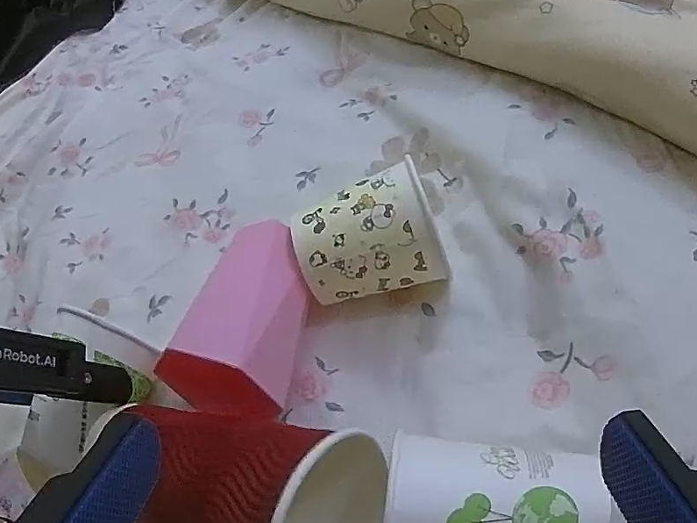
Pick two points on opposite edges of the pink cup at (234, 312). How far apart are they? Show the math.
Actual size ≈ 5.4 cm
Edges: (199, 292), (296, 349)
Size in the image = √((296 − 199)² + (349 − 292)²) = 113 px
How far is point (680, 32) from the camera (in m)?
0.28
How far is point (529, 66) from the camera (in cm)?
34.0
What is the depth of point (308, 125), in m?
0.40
